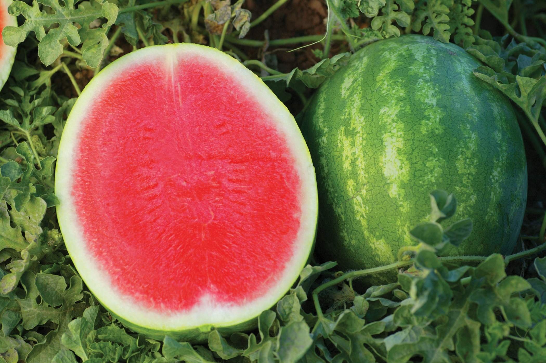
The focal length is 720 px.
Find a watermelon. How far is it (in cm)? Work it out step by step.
Position in the image: (184, 192)
Edge pixels: (153, 46), (221, 332)
Apparent size = √((221 − 153)² + (332 − 46)²) = 294 px
Real size ≈ 26.9 cm
Distance from the camera = focal length × real size ÷ apparent size = 720 × 26.9 ÷ 294 = 65.9 cm
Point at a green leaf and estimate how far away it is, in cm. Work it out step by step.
Position in the image: (312, 72)
Edge pixels: (268, 83), (350, 57)
Apparent size = √((350 − 268)² + (83 − 57)²) = 86 px
Real size ≈ 8.8 cm
Distance from the camera = focal length × real size ÷ apparent size = 720 × 8.8 ÷ 86 = 73.7 cm
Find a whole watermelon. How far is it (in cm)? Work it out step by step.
Position in the image: (411, 153)
Edge pixels: (313, 159), (521, 144)
Apparent size = √((521 − 313)² + (159 − 144)²) = 209 px
Real size ≈ 19.0 cm
Distance from the camera = focal length × real size ÷ apparent size = 720 × 19.0 ÷ 209 = 65.5 cm
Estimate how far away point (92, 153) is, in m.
0.68
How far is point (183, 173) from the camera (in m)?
0.66
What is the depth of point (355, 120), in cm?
67.0
